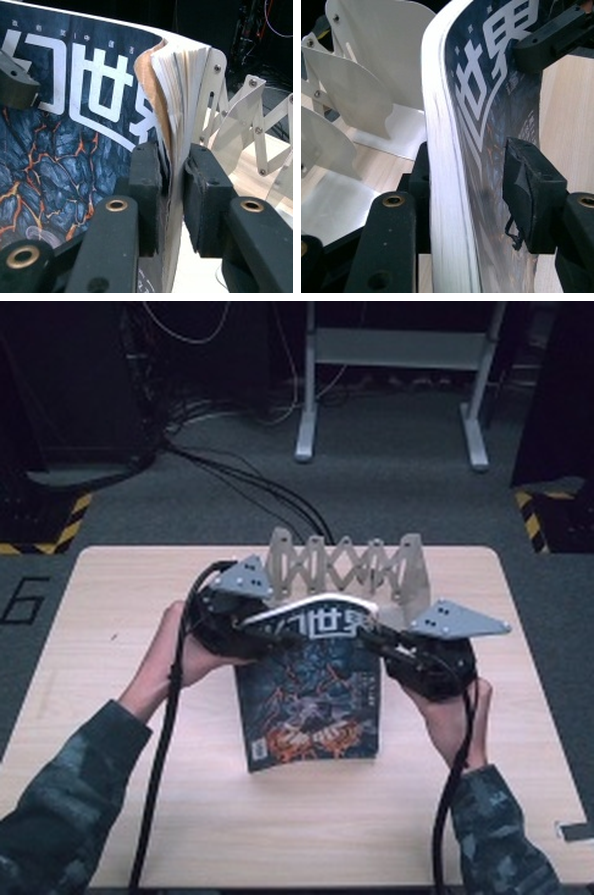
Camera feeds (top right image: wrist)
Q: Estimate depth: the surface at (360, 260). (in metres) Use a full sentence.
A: Looking through the camera, the surface at (360, 260) is about 0.05 metres away.
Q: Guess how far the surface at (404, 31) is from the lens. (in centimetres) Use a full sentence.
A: The distance from the camera to the surface at (404, 31) is 30 centimetres.
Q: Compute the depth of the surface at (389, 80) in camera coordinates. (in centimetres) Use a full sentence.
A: Looking through the camera, the surface at (389, 80) is about 38 centimetres away.
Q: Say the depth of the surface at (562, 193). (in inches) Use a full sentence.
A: The distance between the lens and the surface at (562, 193) is 3 inches.
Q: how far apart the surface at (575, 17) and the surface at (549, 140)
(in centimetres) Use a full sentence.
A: Between the surface at (575, 17) and the surface at (549, 140), the distance is 25 centimetres.
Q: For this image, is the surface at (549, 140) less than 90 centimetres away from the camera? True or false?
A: True.
